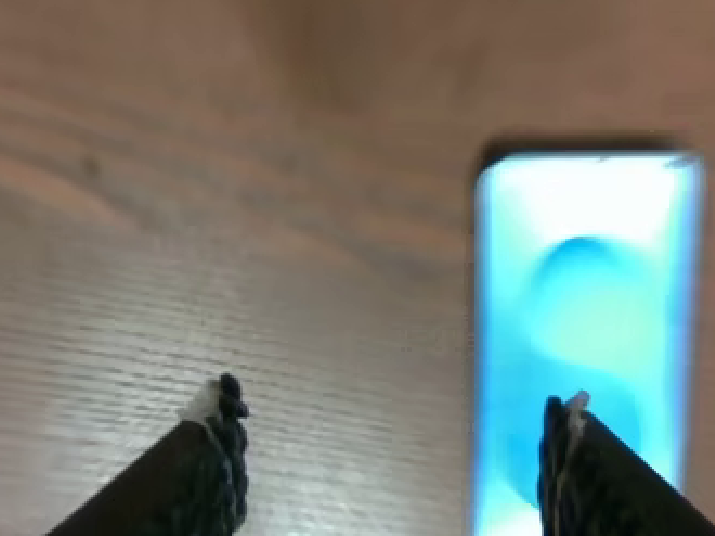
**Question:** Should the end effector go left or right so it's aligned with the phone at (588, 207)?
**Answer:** Right.

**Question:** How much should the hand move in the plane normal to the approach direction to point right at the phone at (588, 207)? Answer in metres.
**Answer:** Right by 0.065 m and down by 0.036 m.

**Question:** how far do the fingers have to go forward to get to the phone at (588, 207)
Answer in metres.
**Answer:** Around 0.145 m.

